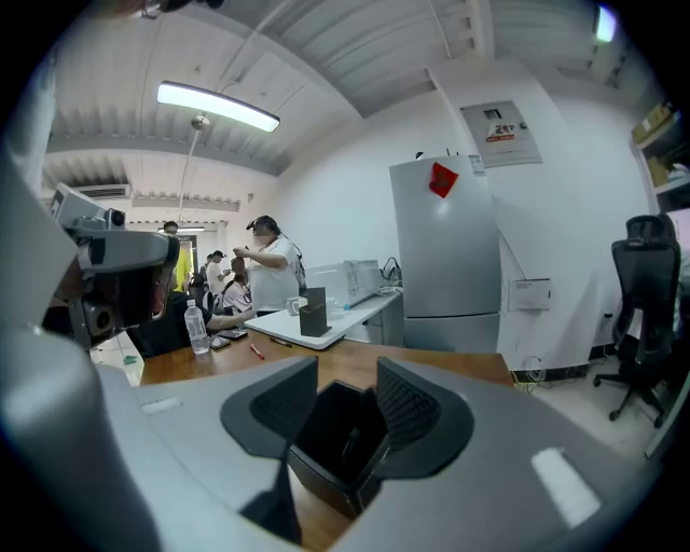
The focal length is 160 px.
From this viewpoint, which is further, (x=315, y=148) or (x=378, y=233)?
(x=315, y=148)

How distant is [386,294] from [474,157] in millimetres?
985

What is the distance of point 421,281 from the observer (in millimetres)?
790

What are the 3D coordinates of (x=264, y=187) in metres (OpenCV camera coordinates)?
(-1.582, -1.712, 2.737)

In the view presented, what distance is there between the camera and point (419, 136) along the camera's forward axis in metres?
1.199

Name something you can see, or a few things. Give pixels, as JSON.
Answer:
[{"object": "slim dark marker", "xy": [350, 444]}, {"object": "pen holder", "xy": [322, 446]}]

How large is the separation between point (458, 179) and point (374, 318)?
49.83 inches

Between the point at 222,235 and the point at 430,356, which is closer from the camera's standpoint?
the point at 430,356

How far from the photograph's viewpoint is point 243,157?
1.929 meters

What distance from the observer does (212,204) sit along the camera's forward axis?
2.954 metres

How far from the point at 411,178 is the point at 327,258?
55.70 inches

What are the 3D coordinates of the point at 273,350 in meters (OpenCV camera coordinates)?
(-0.250, 0.260, 0.502)

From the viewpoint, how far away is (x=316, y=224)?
2054mm

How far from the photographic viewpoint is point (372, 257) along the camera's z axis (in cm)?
166.8

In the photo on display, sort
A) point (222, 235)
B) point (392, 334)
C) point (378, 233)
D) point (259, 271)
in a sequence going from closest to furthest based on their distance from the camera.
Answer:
1. point (259, 271)
2. point (392, 334)
3. point (378, 233)
4. point (222, 235)

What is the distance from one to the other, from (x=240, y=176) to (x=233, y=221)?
176.8 centimetres

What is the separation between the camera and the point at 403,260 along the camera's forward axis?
81.4cm

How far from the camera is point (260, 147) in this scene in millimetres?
1874
